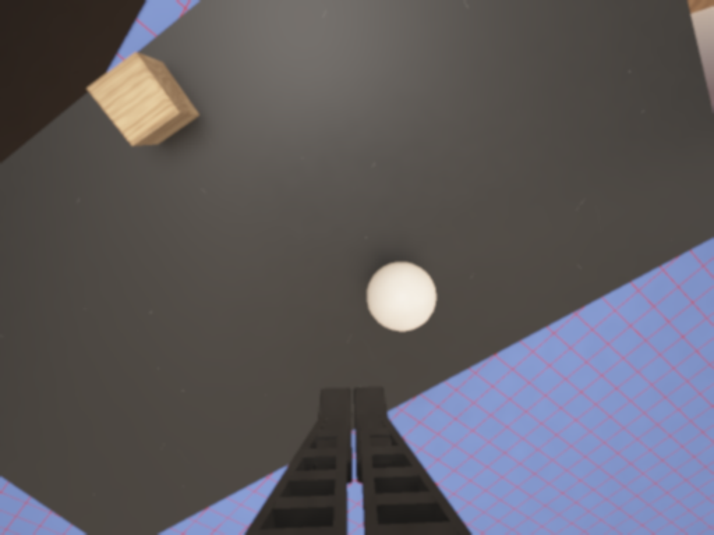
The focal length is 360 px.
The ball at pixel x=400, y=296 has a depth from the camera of 0.203 metres.
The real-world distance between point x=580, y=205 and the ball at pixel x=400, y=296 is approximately 0.136 metres.
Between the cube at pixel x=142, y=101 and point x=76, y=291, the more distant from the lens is point x=76, y=291.
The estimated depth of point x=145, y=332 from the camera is 0.249 metres.
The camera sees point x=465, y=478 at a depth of 0.320 metres.
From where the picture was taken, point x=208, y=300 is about 0.242 metres away.
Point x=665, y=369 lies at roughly 0.287 metres from the camera.
